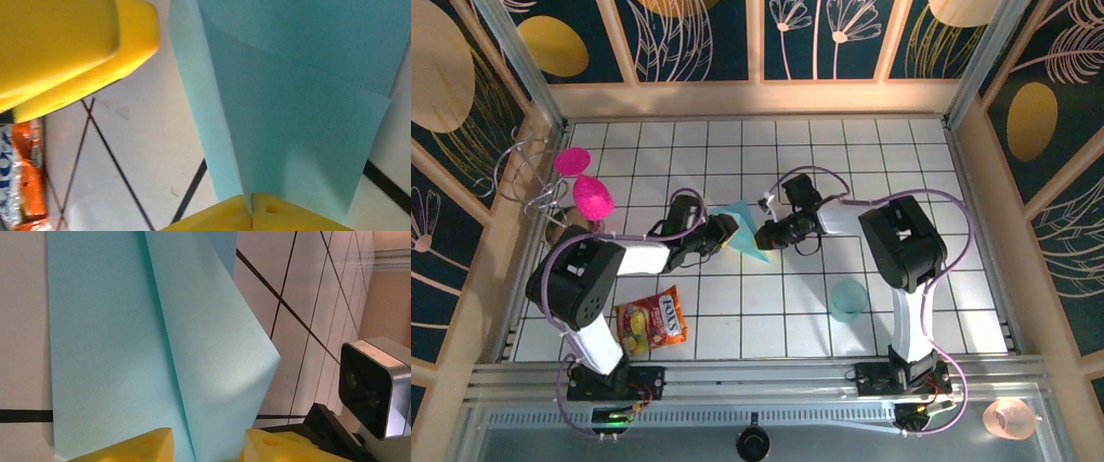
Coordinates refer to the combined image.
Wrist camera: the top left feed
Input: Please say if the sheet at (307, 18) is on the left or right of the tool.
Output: Right.
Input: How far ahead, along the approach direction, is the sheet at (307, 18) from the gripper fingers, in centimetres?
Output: 2.6 cm.
